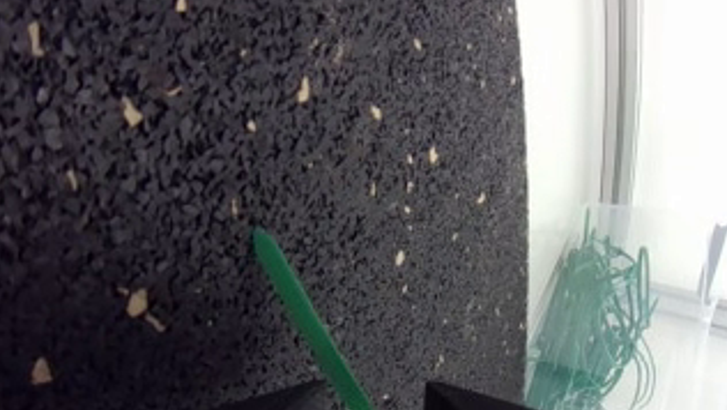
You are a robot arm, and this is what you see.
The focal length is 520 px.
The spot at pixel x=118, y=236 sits 81 mm from the camera.
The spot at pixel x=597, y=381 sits 340 mm from the camera.
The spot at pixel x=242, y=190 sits 104 mm from the camera.
